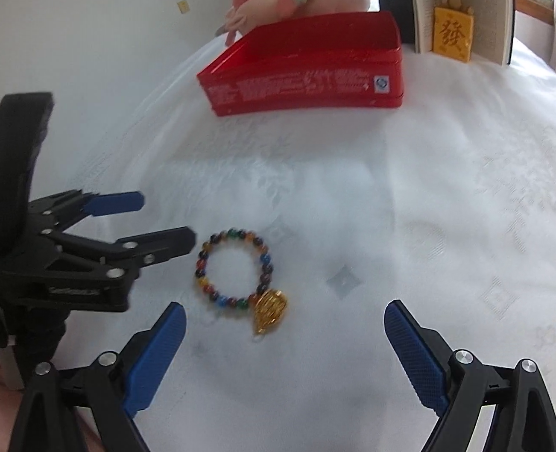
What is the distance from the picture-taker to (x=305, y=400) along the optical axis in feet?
0.409

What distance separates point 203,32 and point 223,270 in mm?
1768

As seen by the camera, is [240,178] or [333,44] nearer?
[240,178]

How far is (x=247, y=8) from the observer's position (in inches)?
14.65

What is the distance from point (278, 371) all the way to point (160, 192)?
0.230m

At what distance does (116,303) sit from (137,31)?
1.483 metres

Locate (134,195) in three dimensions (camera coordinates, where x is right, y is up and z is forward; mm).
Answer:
(-134, 29, 217)

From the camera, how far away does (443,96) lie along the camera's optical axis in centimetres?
23.6

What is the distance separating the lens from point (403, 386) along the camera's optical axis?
0.368 feet

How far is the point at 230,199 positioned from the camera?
0.233 m

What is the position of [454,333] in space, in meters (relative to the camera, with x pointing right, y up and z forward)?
(0.102, -0.062, 0.118)

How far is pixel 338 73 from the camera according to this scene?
0.234 meters

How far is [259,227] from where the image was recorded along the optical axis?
20.5cm

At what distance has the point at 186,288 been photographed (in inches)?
7.60

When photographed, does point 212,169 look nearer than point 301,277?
No

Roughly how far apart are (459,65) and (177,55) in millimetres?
1484

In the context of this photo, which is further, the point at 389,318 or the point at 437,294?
the point at 437,294
